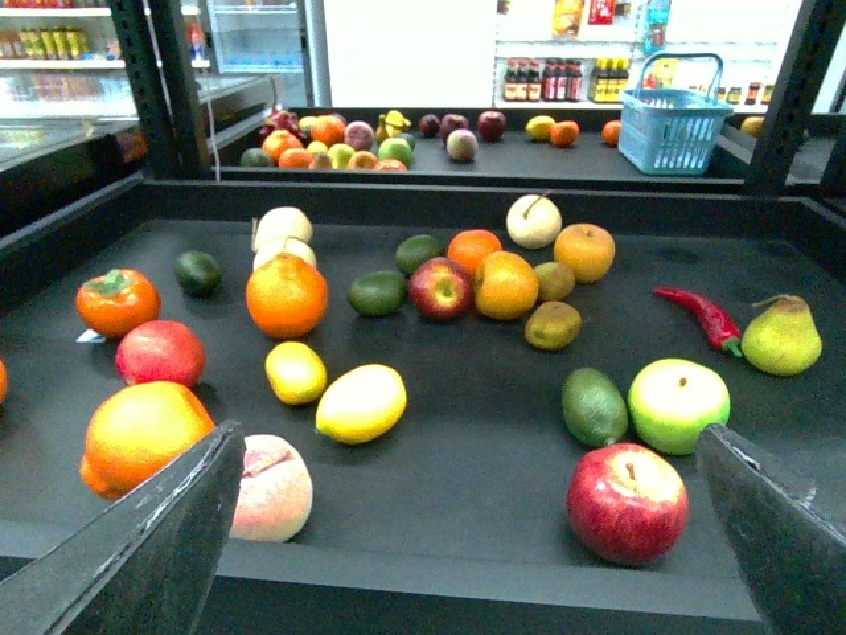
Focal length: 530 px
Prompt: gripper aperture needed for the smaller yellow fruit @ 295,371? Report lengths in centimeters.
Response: 5.9

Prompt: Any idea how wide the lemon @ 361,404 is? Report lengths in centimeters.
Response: 6.8

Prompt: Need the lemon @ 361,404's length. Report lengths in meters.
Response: 0.095

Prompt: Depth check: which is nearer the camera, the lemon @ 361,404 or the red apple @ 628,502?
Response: red apple

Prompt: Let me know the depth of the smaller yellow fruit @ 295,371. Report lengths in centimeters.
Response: 53.9

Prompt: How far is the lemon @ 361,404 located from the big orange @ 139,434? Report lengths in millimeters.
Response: 183

